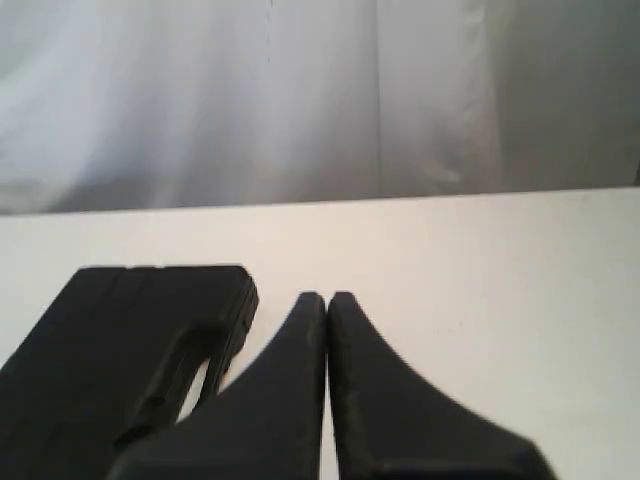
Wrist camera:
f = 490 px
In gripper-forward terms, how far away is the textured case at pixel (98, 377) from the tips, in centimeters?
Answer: 27
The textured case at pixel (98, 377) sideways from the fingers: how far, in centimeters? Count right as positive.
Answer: -20
